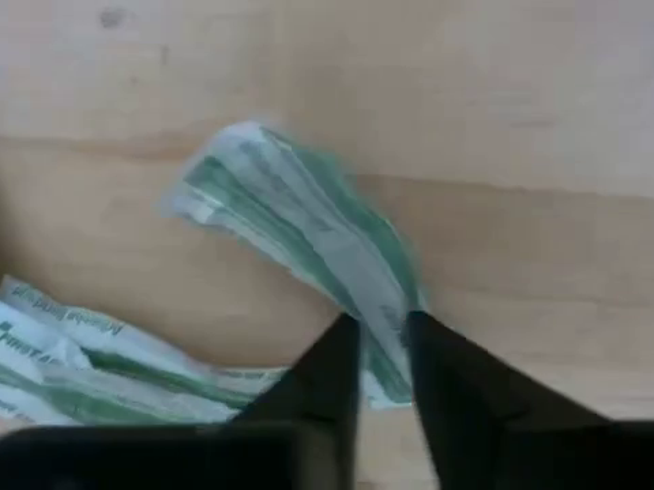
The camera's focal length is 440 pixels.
Operator: From the green-striped packet seen at (307, 217), how far is point (585, 173) (cm)?
Robot: 6.2
Operator: Tell me whether the green-striped packet seen at (307, 217) is closer to the camera than point (395, 458).
Robot: Yep
Operator: How far does point (551, 237) sit from point (41, 311) (cm)?
Robot: 12.2
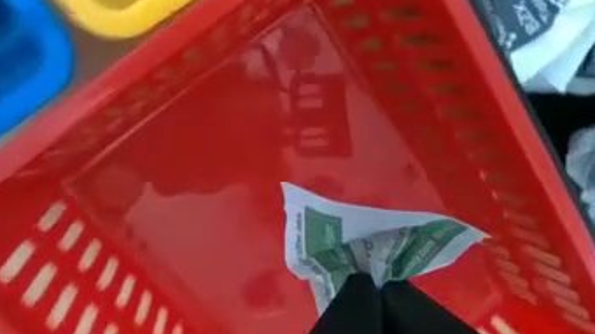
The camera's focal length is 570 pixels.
Operator: From the small crumpled white-and-green packet seen at (371, 238), how far is point (69, 72) (cm)?
Robot: 6.3
Operator: Tell me whether point (7, 319) is closer to the camera than point (562, 48).
Robot: Yep
Operator: How far does point (273, 270) sit from point (7, 319) (cm)?
Robot: 8.2
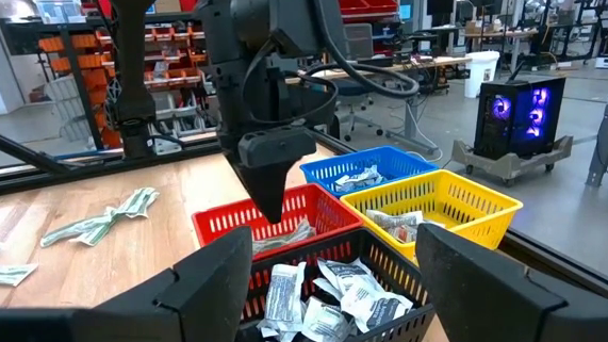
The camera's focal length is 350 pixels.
Operator: From point (540, 6), how far is the black basket seen at (383, 331) (cm)?
Robot: 568.4
Operator: Tell me whether the black basket seen at (383, 331) is closer to the camera than point (377, 162).
Robot: Yep
Operator: How far does point (562, 179) sit from point (377, 162) (cm)?
Robot: 232.3
